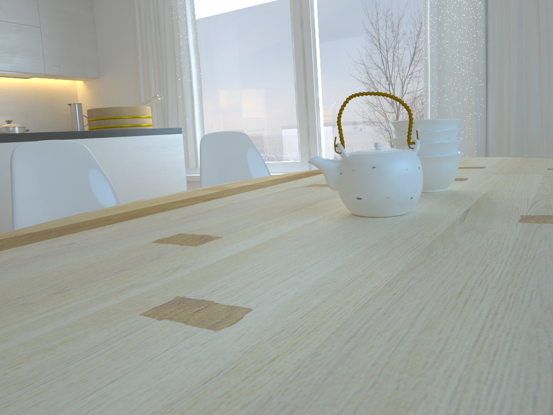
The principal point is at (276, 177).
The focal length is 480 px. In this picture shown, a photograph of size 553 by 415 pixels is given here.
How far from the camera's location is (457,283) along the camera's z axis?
447 mm

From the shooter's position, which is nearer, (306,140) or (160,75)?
(306,140)

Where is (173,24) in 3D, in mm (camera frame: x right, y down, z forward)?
(-904, -1335, 4180)

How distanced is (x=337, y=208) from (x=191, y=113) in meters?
3.49

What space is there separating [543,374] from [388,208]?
50cm

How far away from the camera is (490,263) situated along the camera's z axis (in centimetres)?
50

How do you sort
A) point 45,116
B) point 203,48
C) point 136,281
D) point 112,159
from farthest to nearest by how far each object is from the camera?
point 45,116
point 203,48
point 112,159
point 136,281

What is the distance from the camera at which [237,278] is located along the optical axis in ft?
1.67

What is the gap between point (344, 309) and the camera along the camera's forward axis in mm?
401

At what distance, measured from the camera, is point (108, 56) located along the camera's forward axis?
4.78 metres

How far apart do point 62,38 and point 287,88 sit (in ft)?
7.52

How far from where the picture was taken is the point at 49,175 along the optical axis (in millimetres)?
1489

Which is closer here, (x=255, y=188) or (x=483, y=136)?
(x=255, y=188)

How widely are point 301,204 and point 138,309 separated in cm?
59

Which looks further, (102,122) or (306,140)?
(306,140)

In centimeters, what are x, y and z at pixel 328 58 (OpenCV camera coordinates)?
(39, -91, 365)

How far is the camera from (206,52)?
4253 millimetres

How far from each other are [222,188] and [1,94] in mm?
3944

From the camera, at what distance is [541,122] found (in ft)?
9.24

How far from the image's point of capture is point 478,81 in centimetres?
293

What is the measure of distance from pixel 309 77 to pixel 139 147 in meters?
1.56

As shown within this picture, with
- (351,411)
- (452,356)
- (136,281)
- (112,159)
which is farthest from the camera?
(112,159)

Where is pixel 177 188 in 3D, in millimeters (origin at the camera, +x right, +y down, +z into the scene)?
(-615, 69, 2983)
